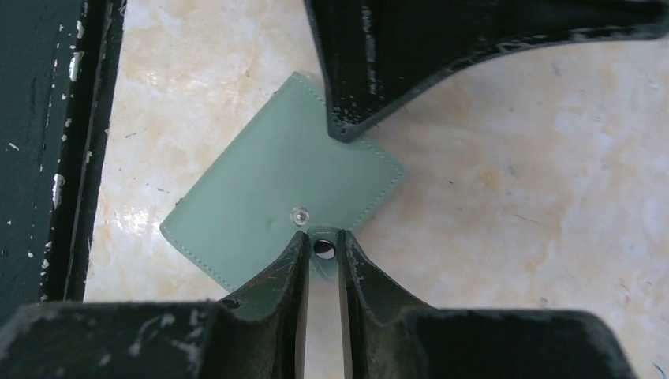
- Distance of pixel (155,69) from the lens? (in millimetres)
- about 173 mm
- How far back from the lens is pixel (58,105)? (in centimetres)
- about 17.0 cm
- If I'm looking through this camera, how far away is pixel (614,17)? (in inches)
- about 2.9 in
